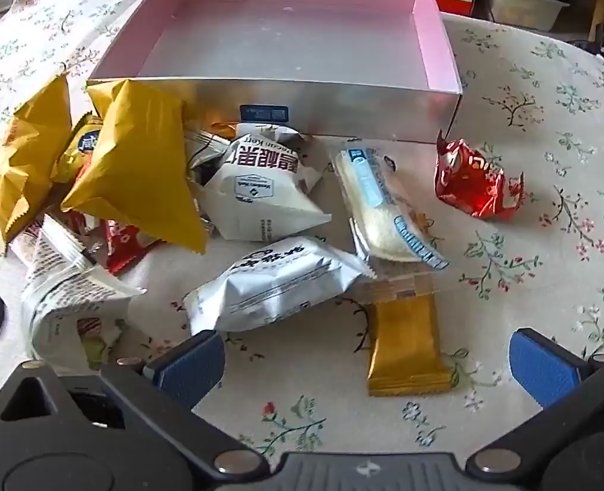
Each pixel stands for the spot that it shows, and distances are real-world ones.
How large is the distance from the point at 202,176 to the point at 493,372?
7.13 inches

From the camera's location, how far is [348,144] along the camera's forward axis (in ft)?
0.916

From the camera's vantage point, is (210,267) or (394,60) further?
(394,60)

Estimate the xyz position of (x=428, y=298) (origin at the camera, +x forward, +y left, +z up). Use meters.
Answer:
(0.211, -0.062, -0.026)

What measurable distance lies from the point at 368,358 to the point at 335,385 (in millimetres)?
21

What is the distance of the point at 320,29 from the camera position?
1.170 feet

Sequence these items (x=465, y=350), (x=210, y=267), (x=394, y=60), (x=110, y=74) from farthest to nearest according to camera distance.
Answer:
(x=394, y=60) → (x=110, y=74) → (x=210, y=267) → (x=465, y=350)

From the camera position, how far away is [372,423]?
18.9cm

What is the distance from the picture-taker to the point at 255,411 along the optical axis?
0.192 metres

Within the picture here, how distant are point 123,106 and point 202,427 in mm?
184

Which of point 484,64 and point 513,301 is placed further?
point 484,64

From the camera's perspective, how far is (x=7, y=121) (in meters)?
0.312

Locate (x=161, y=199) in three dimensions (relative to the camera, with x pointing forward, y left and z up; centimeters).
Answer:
(20.1, 6.7, 2.1)

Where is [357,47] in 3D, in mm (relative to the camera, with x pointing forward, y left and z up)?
(342, -42, 166)

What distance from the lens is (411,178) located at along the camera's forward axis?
0.871 ft

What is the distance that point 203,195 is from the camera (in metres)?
0.216

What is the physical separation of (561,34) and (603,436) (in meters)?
1.226

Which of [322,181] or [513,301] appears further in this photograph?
[322,181]

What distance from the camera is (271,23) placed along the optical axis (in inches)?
14.22

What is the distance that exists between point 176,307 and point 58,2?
1.499ft

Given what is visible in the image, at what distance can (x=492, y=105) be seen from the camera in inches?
12.17

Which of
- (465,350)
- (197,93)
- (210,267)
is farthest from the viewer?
(197,93)

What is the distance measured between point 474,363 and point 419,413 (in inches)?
1.53
